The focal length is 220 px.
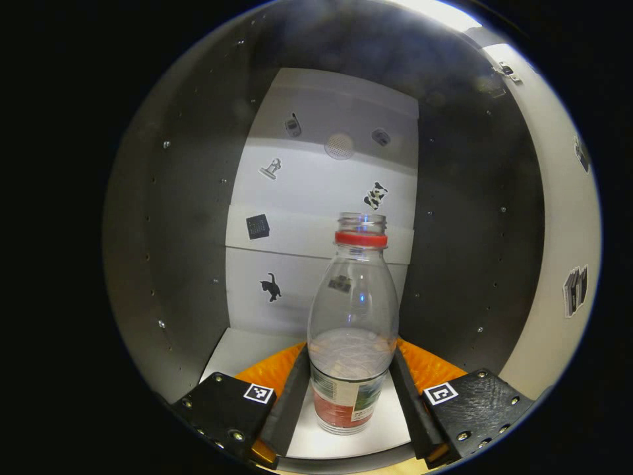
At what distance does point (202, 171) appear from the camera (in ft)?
0.683

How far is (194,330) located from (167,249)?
0.423 feet

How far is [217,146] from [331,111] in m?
0.229

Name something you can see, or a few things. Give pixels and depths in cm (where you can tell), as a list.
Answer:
- open cabinet (192, 218): 21.1 cm
- bottle (353, 330)

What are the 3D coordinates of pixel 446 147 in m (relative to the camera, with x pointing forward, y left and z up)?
(0.260, -0.201, 0.168)

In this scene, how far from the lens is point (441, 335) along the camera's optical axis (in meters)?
0.229

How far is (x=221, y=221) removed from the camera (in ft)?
0.999

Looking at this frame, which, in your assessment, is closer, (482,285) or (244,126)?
(482,285)

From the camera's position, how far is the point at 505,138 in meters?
0.141

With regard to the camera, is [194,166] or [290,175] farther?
[290,175]

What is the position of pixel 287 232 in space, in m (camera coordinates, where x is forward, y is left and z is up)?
(0.351, 0.050, 0.009)

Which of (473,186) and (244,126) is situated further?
(244,126)

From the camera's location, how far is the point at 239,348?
284 millimetres

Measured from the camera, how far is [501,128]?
0.143 metres

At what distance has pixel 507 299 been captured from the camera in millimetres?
137

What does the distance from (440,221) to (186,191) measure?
1.105 feet

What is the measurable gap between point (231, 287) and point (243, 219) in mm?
140

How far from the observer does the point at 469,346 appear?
17.0 cm
